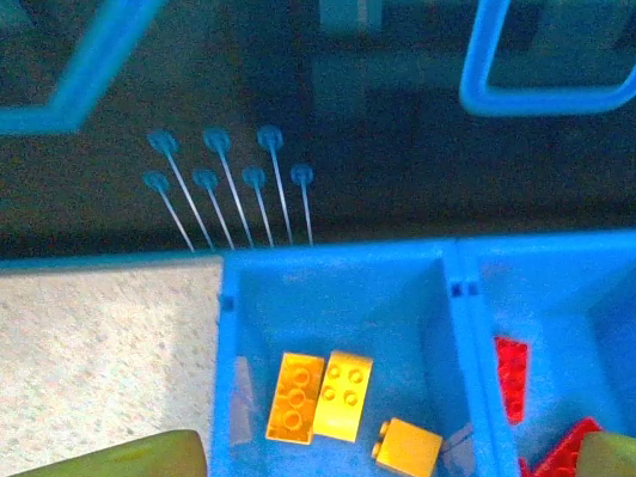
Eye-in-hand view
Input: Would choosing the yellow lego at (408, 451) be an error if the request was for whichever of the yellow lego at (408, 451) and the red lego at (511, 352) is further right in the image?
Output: yes
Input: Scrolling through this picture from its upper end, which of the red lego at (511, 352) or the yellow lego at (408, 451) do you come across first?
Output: the red lego
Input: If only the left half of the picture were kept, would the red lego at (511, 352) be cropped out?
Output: yes
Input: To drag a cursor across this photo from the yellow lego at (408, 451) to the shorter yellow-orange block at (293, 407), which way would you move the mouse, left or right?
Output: left
